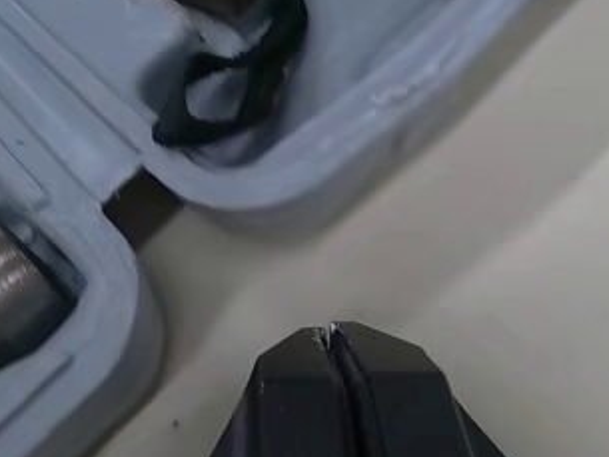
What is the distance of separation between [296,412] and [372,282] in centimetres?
4.0

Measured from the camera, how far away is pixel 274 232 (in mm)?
109

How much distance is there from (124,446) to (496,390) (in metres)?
0.050

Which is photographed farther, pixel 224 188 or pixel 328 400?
pixel 224 188

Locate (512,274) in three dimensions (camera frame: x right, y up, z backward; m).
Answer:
(0.027, -0.006, -0.106)

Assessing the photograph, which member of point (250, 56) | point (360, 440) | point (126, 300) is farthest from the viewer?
point (250, 56)

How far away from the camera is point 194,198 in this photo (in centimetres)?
9.7

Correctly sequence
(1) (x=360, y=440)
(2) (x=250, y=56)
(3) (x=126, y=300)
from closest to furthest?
1. (1) (x=360, y=440)
2. (3) (x=126, y=300)
3. (2) (x=250, y=56)

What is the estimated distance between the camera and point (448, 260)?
0.356ft

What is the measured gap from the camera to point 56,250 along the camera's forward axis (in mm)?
103

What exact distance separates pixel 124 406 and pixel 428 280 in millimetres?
44

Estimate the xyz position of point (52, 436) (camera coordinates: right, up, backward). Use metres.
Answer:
(-0.030, -0.025, -0.091)

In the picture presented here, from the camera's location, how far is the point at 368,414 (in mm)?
71

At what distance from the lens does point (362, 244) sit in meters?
0.111

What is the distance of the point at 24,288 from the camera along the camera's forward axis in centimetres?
9.9

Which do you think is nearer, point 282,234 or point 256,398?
point 256,398

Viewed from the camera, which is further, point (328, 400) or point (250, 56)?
point (250, 56)

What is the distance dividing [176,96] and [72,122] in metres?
0.016

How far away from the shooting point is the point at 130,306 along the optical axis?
0.094 m

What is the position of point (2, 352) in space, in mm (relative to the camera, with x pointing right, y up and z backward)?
(-39, -16, -98)

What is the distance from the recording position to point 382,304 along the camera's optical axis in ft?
0.354
